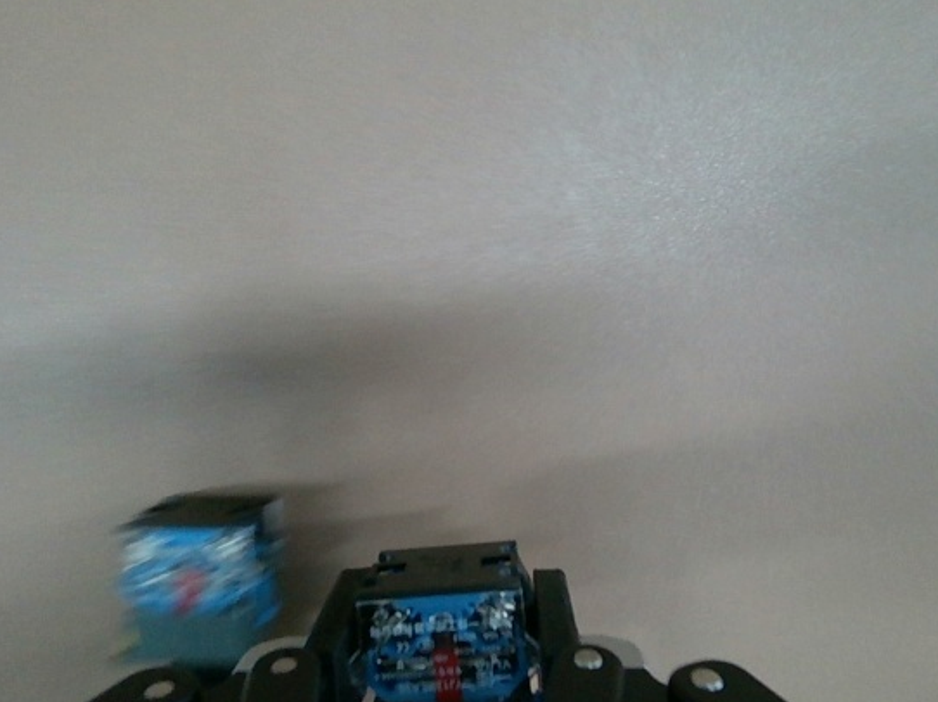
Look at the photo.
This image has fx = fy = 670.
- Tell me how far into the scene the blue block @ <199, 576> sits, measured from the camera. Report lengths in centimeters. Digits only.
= 18.0
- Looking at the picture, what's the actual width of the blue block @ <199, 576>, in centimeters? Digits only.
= 4.2
